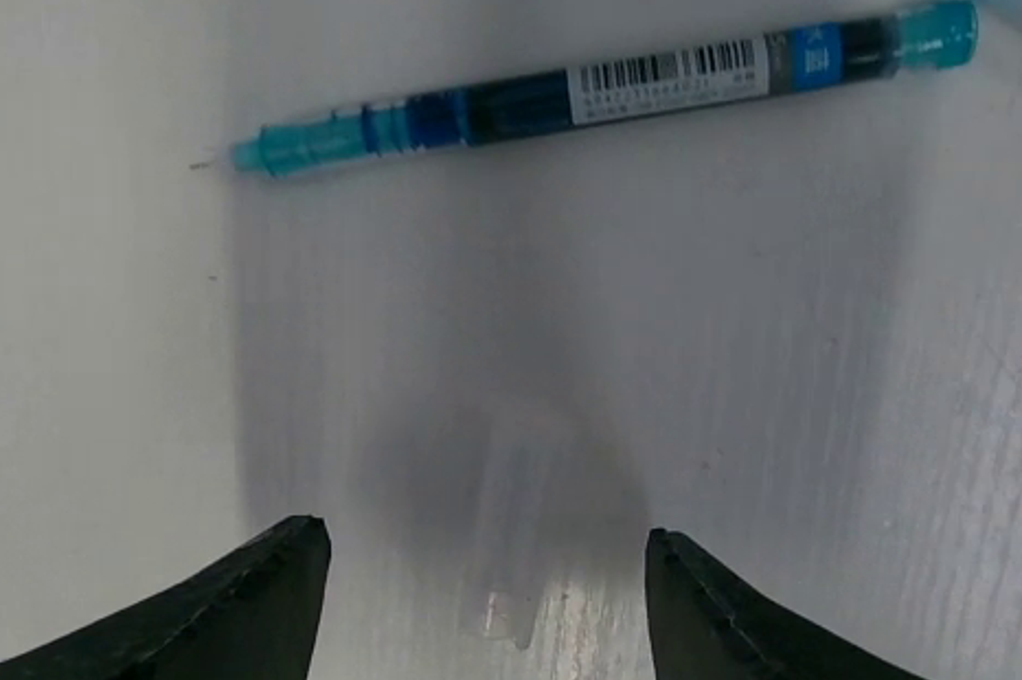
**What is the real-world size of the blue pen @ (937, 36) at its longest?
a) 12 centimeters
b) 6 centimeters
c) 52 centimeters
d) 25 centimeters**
a

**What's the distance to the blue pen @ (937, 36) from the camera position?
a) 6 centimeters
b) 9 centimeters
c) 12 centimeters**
c

